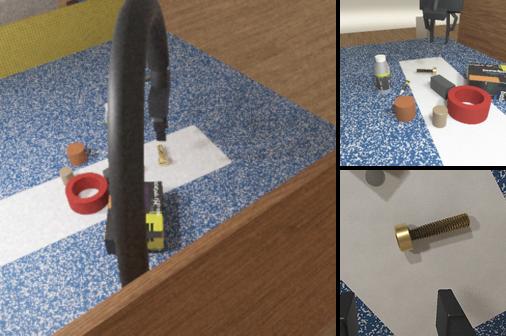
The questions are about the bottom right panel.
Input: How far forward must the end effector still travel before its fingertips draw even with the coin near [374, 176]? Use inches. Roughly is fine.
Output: I'd say 5 in.
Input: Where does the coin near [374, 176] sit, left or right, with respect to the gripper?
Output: I'm going with left.
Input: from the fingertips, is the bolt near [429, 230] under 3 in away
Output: no
